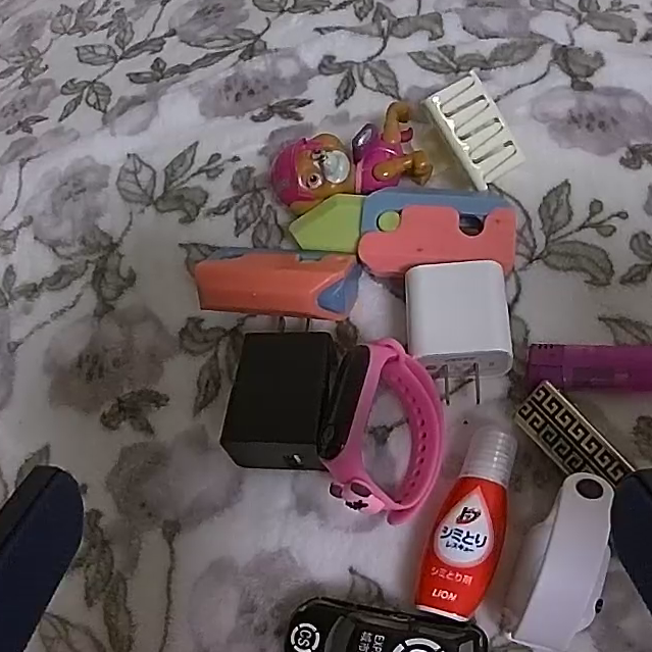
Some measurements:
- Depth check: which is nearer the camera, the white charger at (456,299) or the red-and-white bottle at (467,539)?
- The closer one is the red-and-white bottle.
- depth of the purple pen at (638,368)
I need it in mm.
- I'd estimate 239 millimetres.
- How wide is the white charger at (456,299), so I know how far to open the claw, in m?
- I'd put it at 0.041 metres.
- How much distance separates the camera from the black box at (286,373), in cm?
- The black box at (286,373) sits about 24.8 centimetres away.
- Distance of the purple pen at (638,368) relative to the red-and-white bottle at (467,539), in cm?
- About 10.1 centimetres.
